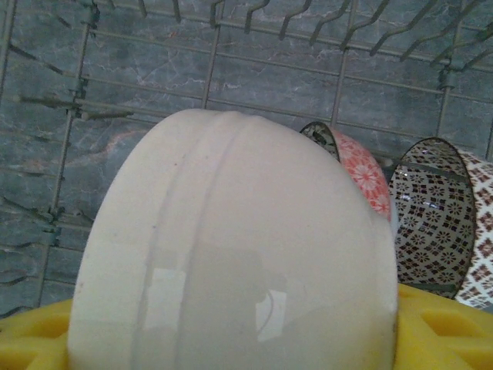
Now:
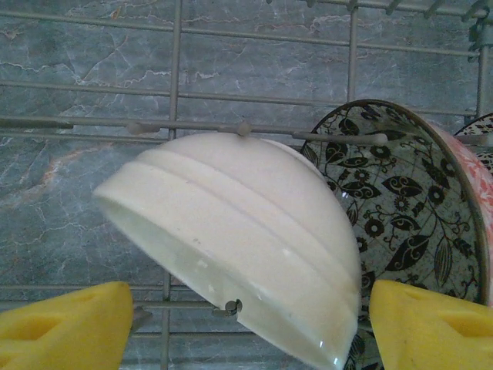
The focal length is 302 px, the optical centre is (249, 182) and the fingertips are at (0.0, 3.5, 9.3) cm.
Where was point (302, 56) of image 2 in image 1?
[307, 79]
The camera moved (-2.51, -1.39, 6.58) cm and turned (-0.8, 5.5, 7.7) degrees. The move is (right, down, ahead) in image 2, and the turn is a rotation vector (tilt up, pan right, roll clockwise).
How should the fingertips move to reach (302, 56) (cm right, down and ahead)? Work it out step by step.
Same point in image 1: (307, 79)
Lens distortion: small
Corrected for the turn = (307, 79) rotated by (0.8, -5.5, -7.7) degrees = (263, 71)
Shift in x = 263 - 302 = -39 px
Pixels from centre = 263 - 249 = 14 px
Depth = (focal length * move right - pixels from centre * move ahead) / shift = (302 * (-2.51) - 14 * 6.58) / (-39) = (-758.02 - 92.12) / (-39) = -850.14 / (-39) = 21.8 cm
Right of the camera = (x - centre x) * depth / focal length = (302 - 249) * 21.8 / 302 = 3.8 cm
Down from the camera = (y - centre y) * depth / focal length = (56 - 182) * 21.8 / 302 = -9.1 cm
Offset = (right, down, depth) - fingertips = (3.8, -9.1, 21.8) - (0.0, 3.5, 9.3) = (3.8, -12.6, 12.5) cm
Is that point where the fingertips would close? no
